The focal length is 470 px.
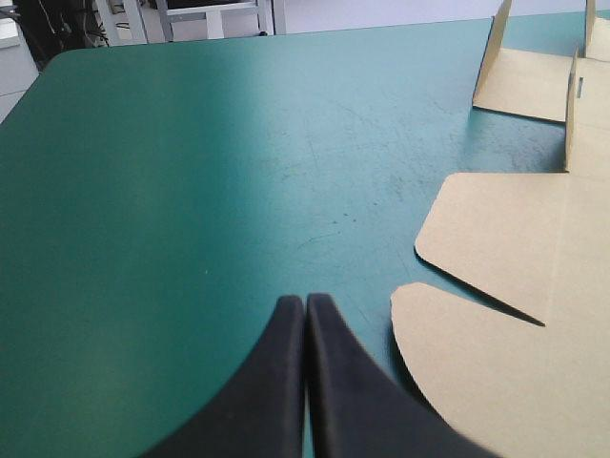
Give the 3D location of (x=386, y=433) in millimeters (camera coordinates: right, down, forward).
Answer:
(11, 30, 63)

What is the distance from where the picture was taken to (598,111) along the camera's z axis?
1.688 ft

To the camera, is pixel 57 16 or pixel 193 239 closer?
pixel 193 239

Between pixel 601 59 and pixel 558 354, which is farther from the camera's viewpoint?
pixel 601 59

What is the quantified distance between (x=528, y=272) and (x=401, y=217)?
10.4 cm

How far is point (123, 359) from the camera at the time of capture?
1.013 feet

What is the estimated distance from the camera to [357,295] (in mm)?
339

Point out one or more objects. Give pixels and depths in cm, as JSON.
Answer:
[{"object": "teal-green cover", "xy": [191, 191], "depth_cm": 44.3}]

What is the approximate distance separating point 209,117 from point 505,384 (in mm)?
407

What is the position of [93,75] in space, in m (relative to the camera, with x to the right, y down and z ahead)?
(-0.285, -0.178, 0.653)

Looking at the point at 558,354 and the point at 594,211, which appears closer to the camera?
the point at 558,354

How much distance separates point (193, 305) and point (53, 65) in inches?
20.59

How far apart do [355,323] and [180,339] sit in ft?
0.387

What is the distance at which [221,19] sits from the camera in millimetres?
2480

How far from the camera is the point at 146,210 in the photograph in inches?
16.70

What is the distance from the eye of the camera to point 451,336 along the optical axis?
30.9 cm

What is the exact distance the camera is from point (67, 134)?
0.535 m

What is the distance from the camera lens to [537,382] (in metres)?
0.283
